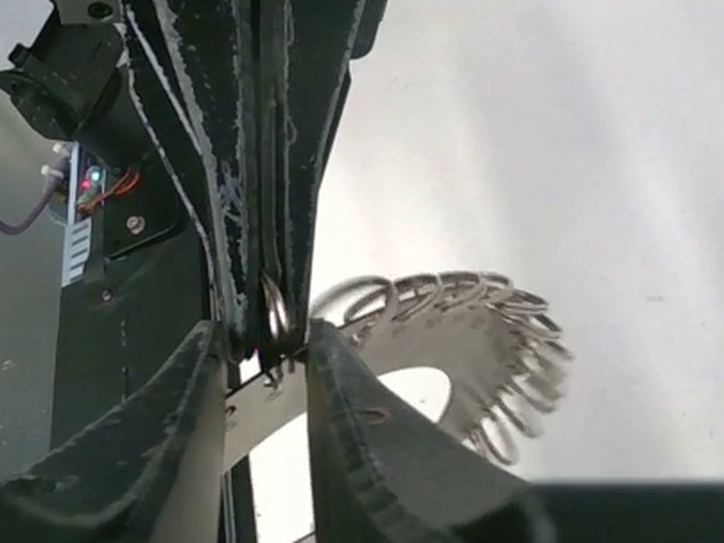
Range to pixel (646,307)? 38.0 cm.
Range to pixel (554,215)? 42.0 cm.
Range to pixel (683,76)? 42.4 cm.
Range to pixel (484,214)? 43.9 cm.
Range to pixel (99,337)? 52.7 cm.
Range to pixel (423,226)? 45.3 cm.
